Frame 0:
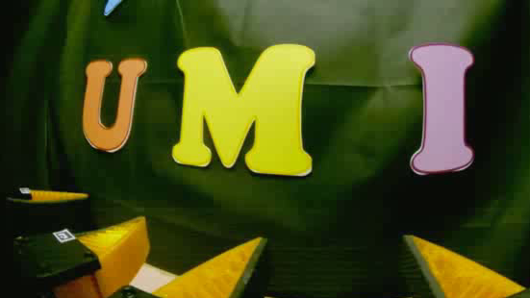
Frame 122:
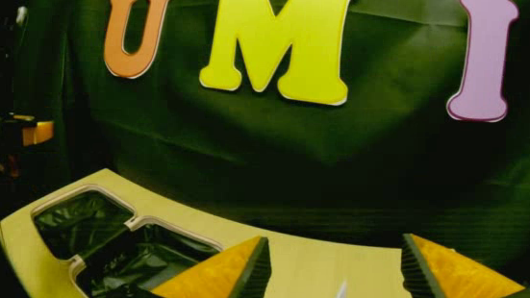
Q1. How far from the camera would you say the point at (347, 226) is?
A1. about 793 mm

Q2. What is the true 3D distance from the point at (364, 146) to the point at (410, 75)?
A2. about 210 mm

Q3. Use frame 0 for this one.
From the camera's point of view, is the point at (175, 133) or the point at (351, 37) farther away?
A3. the point at (175, 133)

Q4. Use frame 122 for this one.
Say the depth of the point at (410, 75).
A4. about 603 mm

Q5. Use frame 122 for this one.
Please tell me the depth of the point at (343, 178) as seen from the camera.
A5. about 742 mm

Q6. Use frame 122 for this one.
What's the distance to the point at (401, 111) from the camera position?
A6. about 633 mm

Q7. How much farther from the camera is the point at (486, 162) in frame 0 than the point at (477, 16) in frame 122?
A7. 116 mm

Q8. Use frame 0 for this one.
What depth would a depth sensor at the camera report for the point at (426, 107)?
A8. about 621 mm

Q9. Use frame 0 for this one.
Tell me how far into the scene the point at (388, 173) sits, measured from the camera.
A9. about 659 mm

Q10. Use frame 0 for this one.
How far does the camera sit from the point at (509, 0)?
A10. about 556 mm

